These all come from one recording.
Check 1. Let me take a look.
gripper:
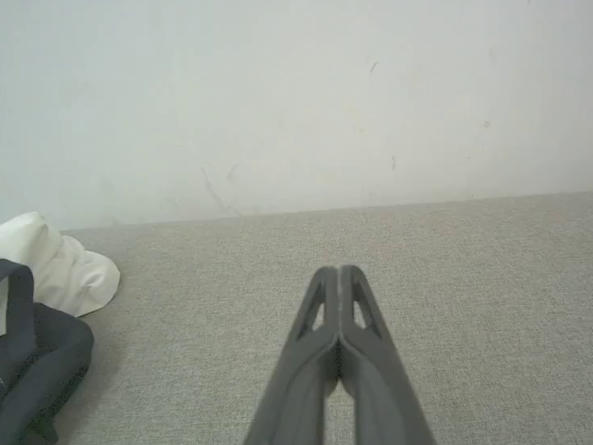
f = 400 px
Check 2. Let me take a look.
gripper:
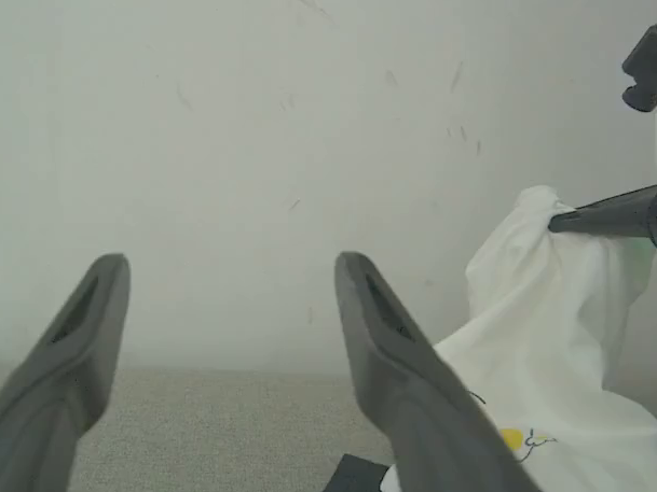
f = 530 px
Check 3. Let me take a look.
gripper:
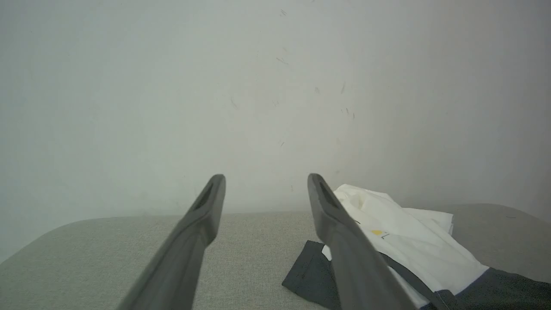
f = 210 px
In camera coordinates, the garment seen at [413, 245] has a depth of 309 millimetres.
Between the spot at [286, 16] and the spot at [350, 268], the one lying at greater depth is the spot at [286, 16].
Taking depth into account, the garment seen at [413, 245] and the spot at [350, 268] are 327 millimetres apart.
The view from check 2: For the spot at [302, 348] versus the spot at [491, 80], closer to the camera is the spot at [491, 80].
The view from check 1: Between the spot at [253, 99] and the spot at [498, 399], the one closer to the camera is the spot at [498, 399].
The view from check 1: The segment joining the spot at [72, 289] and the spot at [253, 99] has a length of 303 millimetres.
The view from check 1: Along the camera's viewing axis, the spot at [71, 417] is 252 millimetres out.
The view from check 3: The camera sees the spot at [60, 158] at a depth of 506 millimetres.
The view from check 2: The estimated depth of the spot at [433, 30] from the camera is 500 millimetres.
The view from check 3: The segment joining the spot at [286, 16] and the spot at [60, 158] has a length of 640 millimetres.
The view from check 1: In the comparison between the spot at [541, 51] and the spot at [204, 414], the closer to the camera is the spot at [204, 414].
